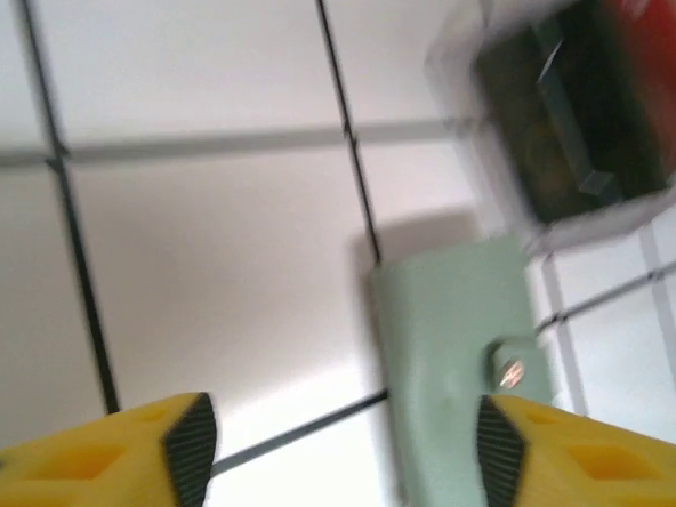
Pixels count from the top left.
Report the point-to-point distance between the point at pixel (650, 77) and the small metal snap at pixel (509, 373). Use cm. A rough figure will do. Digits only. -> 14
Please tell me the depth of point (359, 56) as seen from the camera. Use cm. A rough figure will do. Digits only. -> 18
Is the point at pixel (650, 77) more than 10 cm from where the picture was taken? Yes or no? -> yes
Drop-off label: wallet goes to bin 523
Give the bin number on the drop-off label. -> Bin 523
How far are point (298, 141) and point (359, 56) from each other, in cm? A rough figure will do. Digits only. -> 5
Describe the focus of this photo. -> The photo is blurry, with soft edges throughout.
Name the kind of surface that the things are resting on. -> A white surface with dark and grey lines
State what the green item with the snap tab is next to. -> It is next to a clear-edged container with something dark inside.
